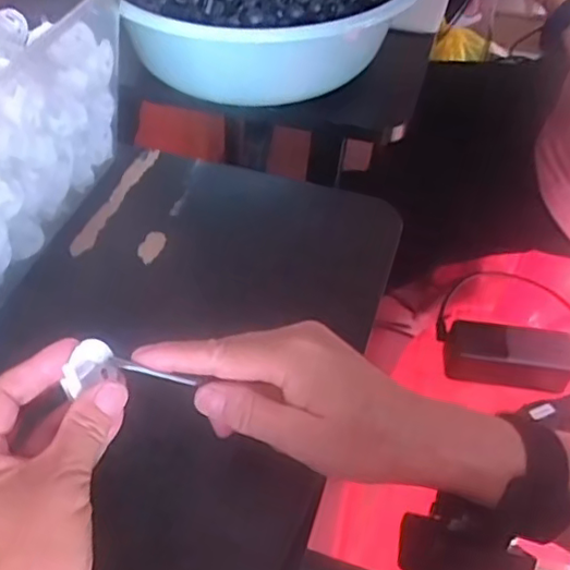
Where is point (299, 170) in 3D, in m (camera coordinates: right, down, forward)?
(0.014, -0.137, 0.824)

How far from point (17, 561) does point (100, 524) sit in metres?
0.085

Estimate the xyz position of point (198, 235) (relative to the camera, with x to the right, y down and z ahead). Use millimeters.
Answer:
(-65, -36, 491)

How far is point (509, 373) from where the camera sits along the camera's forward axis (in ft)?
2.499

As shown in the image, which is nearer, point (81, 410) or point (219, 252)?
point (81, 410)

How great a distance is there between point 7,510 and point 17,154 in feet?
0.788

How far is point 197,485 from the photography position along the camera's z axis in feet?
1.148

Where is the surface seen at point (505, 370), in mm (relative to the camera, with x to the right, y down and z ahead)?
(239, 96, 757)

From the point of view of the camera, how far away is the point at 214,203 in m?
0.511

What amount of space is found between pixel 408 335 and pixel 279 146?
2.421ft

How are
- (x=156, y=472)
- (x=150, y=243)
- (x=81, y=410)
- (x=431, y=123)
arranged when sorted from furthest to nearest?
(x=431, y=123) > (x=150, y=243) > (x=156, y=472) > (x=81, y=410)

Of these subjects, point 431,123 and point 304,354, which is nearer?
point 304,354

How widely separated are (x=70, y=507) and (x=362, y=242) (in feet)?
1.040

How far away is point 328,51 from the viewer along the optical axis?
1.814ft

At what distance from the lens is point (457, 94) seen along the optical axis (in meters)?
0.947

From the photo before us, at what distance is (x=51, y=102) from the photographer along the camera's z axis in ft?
1.426

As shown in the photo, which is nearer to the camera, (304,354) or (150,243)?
(304,354)

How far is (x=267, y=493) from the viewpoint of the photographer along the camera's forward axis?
1.146ft

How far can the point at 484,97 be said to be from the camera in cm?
94.2

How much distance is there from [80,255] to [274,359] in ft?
0.732

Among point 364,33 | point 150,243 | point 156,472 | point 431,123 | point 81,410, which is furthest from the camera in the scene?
point 431,123

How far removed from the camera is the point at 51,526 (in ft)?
0.832

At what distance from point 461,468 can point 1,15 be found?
45.1cm
